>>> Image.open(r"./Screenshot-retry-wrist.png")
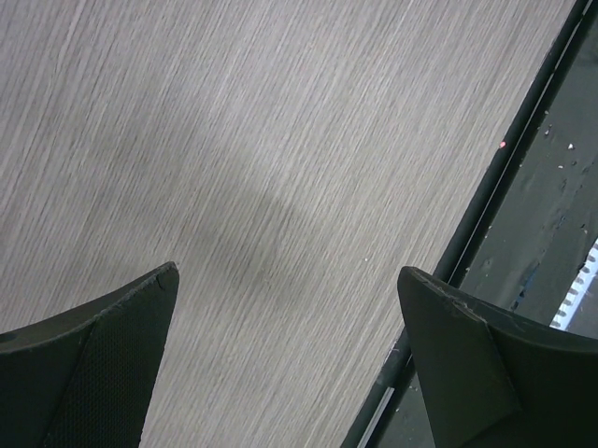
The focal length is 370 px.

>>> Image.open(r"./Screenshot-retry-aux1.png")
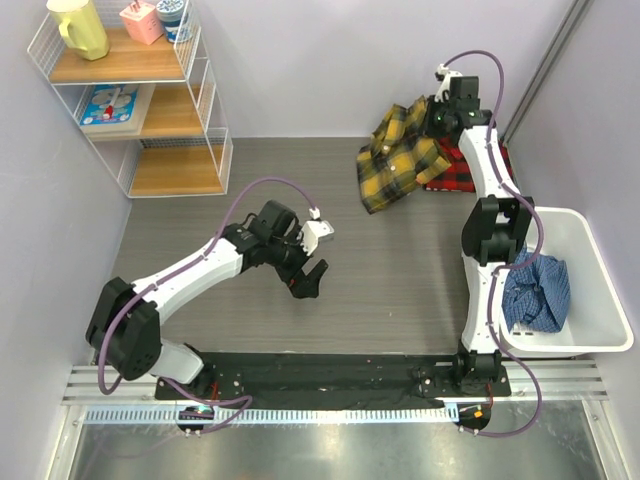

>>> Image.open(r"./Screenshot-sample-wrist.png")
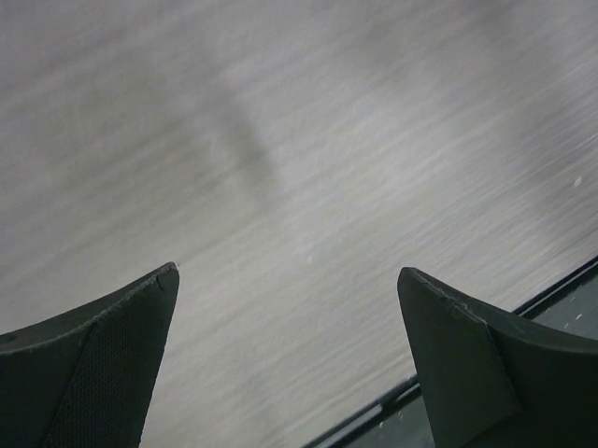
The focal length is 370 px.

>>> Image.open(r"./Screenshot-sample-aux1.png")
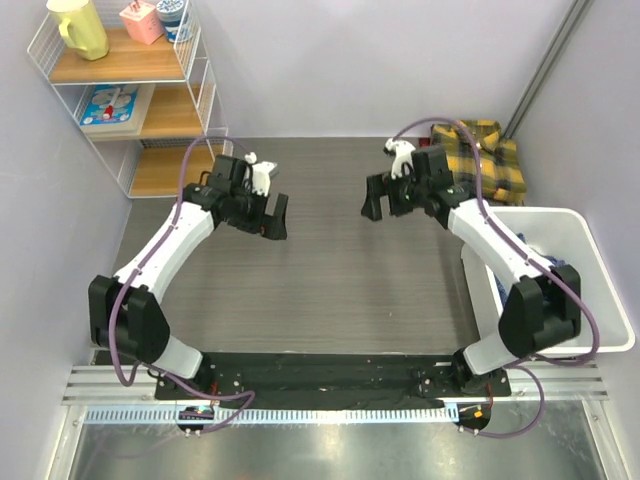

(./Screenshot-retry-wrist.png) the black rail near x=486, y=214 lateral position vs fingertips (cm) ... 15.2 to the right
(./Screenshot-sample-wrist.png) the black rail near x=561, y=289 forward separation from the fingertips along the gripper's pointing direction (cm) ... 11.8
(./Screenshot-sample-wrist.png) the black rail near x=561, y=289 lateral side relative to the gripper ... right
